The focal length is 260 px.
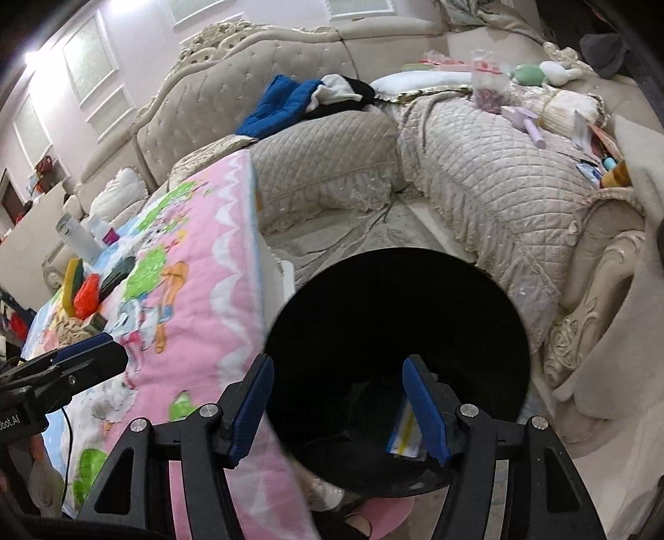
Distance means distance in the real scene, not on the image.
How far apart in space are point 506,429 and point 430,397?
0.103ft

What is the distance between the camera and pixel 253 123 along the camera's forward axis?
3.462 ft

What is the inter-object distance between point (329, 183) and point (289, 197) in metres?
0.18

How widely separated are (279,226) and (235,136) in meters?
0.51

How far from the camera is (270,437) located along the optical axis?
0.460 ft

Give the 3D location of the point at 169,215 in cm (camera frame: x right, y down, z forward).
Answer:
(-28.4, -13.8, 36.2)

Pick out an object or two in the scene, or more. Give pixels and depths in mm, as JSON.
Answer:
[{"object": "black bin", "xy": [399, 291], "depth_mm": 240}]

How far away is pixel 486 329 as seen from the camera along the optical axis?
0.614 ft

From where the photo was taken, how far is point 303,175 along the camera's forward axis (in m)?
0.97

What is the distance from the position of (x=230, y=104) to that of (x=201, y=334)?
153.2cm

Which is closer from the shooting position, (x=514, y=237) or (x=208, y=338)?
(x=208, y=338)

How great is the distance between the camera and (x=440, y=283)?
0.22m

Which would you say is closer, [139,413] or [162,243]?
[139,413]

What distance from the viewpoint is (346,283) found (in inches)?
9.31

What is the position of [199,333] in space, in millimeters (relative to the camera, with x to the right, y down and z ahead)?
(-103, 29, 175)

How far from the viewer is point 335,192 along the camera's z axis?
1.04 metres

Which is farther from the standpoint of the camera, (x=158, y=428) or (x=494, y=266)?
(x=494, y=266)

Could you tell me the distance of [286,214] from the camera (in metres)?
1.09
